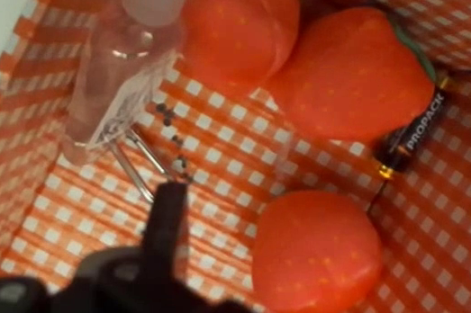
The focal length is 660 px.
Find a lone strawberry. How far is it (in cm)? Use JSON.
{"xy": [316, 255], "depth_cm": 24.0}
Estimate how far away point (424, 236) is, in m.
0.255
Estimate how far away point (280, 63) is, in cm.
22.9
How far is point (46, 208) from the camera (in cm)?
28.0
